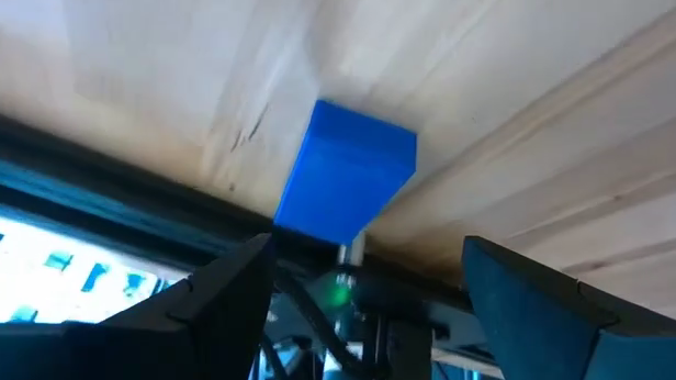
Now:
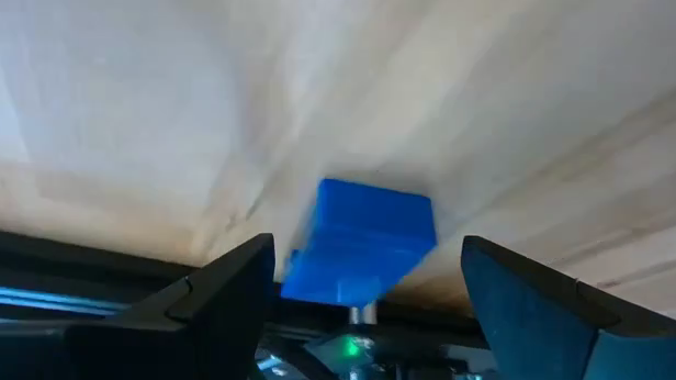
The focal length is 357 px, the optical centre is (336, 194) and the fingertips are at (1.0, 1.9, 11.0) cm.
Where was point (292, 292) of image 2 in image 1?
[285, 220]
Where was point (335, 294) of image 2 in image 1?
[324, 228]
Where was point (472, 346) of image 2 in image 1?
[455, 307]
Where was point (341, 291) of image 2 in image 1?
[330, 225]
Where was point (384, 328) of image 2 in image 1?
[370, 273]
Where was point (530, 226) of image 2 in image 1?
[514, 180]
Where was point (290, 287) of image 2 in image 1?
[281, 211]
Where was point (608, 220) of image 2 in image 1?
[591, 181]
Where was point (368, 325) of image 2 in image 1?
[354, 268]
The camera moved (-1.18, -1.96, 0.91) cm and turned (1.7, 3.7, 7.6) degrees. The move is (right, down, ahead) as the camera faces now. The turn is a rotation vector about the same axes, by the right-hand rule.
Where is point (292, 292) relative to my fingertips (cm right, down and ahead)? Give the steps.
In image 1: (285, 220)
Lens distortion: small
Without the rotation = (285, 220) rotated by (-1.7, -3.7, -7.6) degrees = (266, 239)
Disparity in y = 239 - 292 = -53 px
Pixels from centre = 239 - 194 = 45 px
Depth = (focal length · move down - pixels from centre · move ahead) / disparity = (357 · (-1.96) - 45 · 0.91) / (-53) = (-699.72 - 40.95) / (-53) = -740.67 / (-53) = 14.0 cm
Right of the camera = (x - centre x) · depth / focal length = (292 - 336) · 14.0 / 357 = -1.7 cm
Down from the camera = (y - centre y) · depth / focal length = (292 - 194) · 14.0 / 357 = 3.8 cm
Offset = (right, down, depth) - fingertips = (-1.7, 3.8, 14.0) - (1.0, 1.9, 11.0) = (-2.7, 1.9, 3.0) cm
Between the fingers? no
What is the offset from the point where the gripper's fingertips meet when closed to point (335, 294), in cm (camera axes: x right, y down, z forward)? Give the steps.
In image 1: (324, 228)
Lens distortion: small
Without the rotation = (324, 228) rotated by (-1.7, -3.7, -7.6) degrees = (306, 242)
Disparity in y = 242 - 294 = -52 px
Pixels from centre = 242 - 194 = 48 px
Depth = (focal length · move down - pixels from centre · move ahead) / disparity = (357 · (-1.96) - 48 · 0.91) / (-52) = (-699.72 - 43.68) / (-52) = -743.4 / (-52) = 14.3 cm
Right of the camera = (x - centre x) · depth / focal length = (335 - 336) · 14.3 / 357 = 0.0 cm
Down from the camera = (y - centre y) · depth / focal length = (294 - 194) · 14.3 / 357 = 4.0 cm
Offset = (right, down, depth) - fingertips = (0.0, 4.0, 14.3) - (1.0, 1.9, 11.0) = (-1.0, 2.1, 3.3) cm
Between the fingers? no
